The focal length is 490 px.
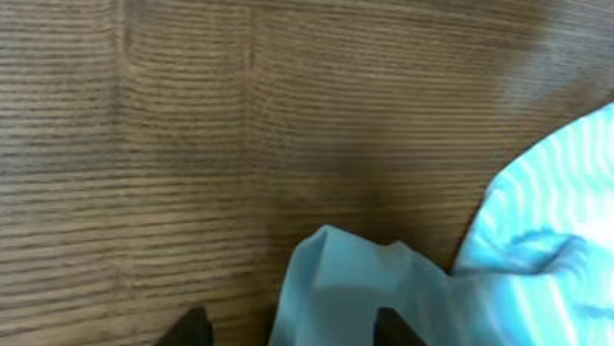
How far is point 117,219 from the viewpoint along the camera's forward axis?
13.1cm

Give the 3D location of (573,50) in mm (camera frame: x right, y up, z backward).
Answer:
(116, 53, -214)

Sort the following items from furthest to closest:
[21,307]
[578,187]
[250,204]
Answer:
[578,187] > [250,204] > [21,307]

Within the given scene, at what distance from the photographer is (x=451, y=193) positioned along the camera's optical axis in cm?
18.4

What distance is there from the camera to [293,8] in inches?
6.04

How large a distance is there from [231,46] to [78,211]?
2.47 inches

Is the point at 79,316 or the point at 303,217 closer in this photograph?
the point at 79,316

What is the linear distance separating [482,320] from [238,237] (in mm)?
73

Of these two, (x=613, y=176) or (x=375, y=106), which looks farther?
(x=613, y=176)

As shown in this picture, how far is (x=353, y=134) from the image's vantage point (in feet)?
0.539

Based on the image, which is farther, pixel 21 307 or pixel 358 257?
pixel 358 257

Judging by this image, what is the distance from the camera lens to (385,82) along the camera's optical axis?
0.170m

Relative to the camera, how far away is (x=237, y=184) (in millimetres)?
146

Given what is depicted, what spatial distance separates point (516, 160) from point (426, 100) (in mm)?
50

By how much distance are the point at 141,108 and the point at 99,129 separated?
0.012 metres

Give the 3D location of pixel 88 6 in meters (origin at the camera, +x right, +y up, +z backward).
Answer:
(-0.058, 0.044, -0.127)

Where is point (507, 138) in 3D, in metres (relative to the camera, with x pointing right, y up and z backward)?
(0.079, 0.014, -0.197)

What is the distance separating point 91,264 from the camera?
5.06 inches

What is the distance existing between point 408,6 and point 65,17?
4.39 inches

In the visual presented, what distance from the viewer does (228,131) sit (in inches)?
5.70

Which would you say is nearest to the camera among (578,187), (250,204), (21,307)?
(21,307)

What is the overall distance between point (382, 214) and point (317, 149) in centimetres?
3.4

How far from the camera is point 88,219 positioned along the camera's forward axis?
0.420 feet
